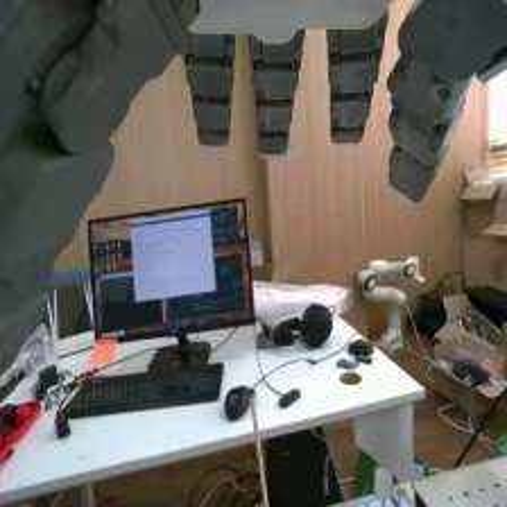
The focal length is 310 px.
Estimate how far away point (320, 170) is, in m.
2.64
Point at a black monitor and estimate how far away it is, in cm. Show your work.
Pixel: (177, 272)
Edge pixels: (94, 290), (250, 278)
Size in pixels = √((250 - 94)² + (290 - 278)²) = 156 px
Physical size ≈ 52.6 cm
Distance = focal length × physical size / size in pixels = 310 × 52.6 / 156 = 104.5 cm
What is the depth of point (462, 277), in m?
3.03
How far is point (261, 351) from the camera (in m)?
1.05
